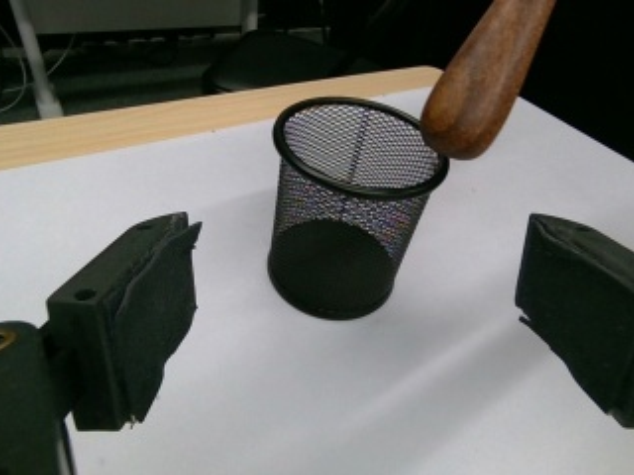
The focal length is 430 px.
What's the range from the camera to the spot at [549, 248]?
3.6 in from the camera.
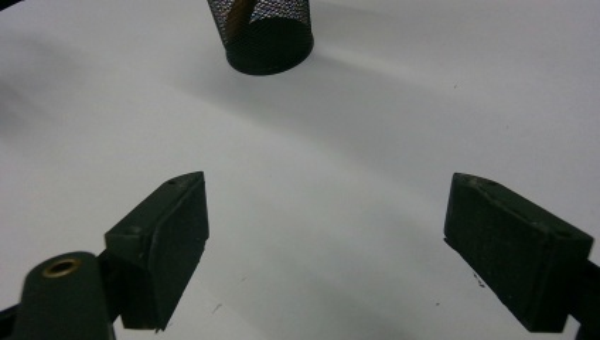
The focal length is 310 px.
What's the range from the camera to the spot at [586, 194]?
6.7 in from the camera.
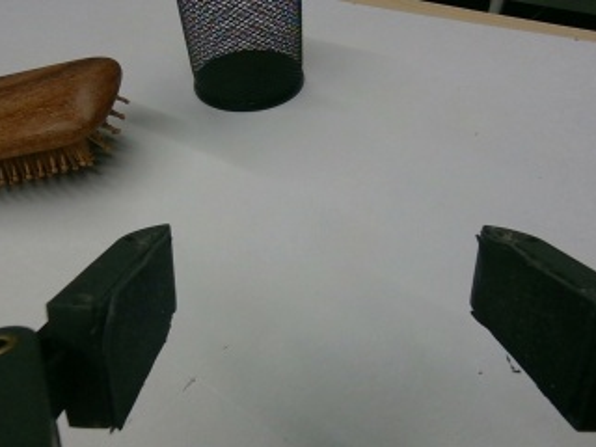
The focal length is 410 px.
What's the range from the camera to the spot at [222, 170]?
9.5 in from the camera.
